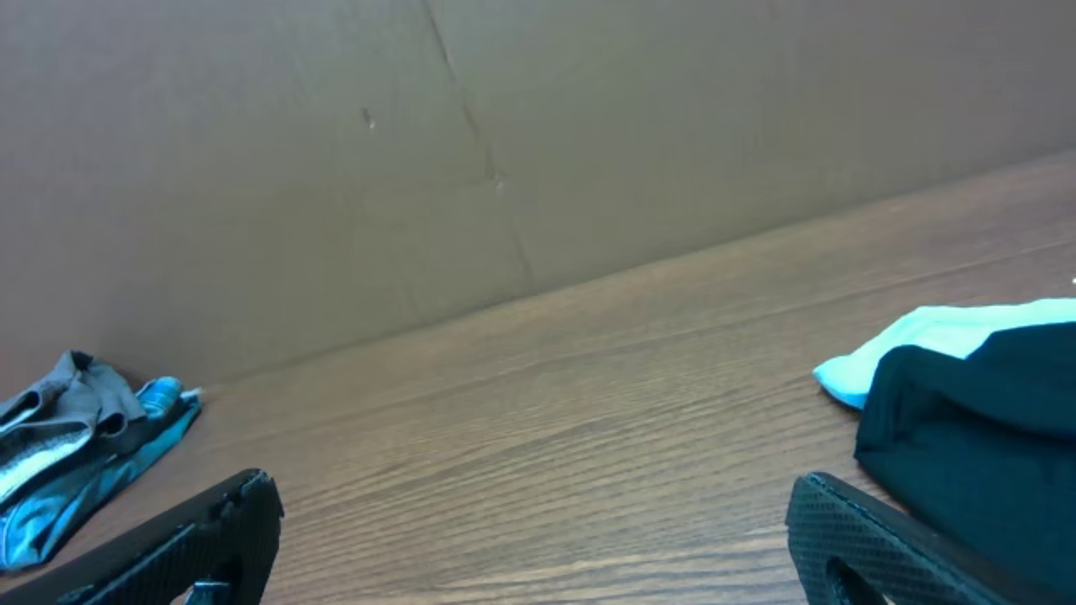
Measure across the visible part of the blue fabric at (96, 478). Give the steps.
True size ≈ 5.5 cm
Opposite edges: (76, 456), (112, 496)
Size in the image = √((112 − 76)² + (496 − 456)²) = 54 px
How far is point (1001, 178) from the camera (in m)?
0.533
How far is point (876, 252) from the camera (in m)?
0.488
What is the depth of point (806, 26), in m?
0.522
